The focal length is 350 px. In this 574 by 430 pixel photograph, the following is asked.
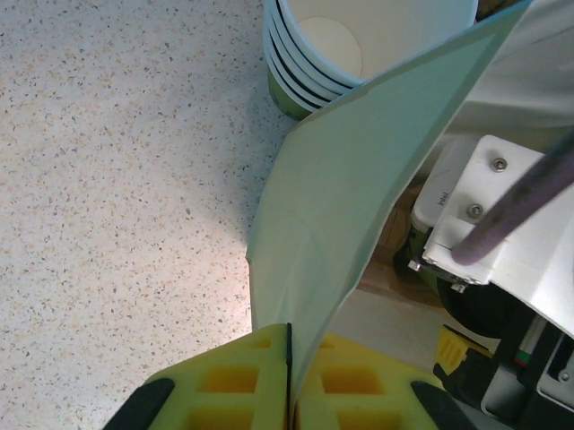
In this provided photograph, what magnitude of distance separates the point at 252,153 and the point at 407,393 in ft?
0.890

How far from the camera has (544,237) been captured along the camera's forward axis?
12.2 cm

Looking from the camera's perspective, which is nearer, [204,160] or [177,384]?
[177,384]

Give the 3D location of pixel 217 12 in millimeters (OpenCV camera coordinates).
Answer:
(-59, -172, 295)

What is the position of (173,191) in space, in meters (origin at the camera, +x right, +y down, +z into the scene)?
(-0.099, -0.020, 0.305)

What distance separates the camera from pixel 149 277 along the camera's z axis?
309 mm

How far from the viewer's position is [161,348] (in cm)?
31.7

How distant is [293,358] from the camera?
77 millimetres

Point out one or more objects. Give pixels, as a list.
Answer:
- paper bag (359, 206)

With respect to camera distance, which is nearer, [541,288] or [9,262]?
[541,288]

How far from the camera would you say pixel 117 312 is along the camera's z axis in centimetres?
30.8

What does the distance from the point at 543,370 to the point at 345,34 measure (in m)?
0.271

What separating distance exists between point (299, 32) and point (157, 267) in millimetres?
239

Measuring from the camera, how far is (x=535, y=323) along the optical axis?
0.142 meters

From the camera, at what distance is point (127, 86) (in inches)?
11.44

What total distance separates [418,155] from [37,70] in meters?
0.331

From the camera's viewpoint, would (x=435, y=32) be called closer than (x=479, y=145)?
No

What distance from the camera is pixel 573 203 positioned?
120 mm
